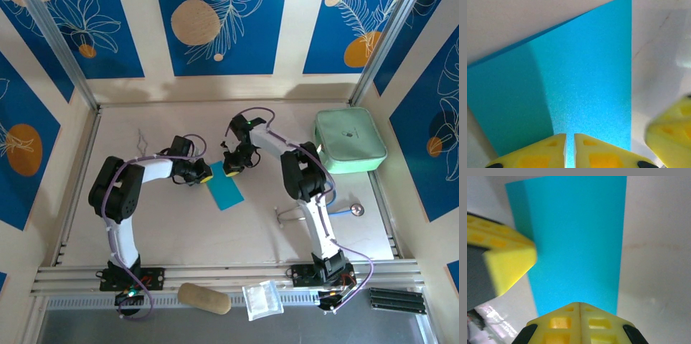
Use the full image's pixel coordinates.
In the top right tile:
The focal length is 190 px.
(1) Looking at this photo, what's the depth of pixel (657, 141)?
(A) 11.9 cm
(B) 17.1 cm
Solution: A
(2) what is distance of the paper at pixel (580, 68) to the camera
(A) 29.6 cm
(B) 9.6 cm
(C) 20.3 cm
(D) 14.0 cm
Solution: B
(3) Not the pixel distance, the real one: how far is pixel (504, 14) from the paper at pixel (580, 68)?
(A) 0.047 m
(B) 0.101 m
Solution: A
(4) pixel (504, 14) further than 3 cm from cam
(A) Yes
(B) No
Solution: A
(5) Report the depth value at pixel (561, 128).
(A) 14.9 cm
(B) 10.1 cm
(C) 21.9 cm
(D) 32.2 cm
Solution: B
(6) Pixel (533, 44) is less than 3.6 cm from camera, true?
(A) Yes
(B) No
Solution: B
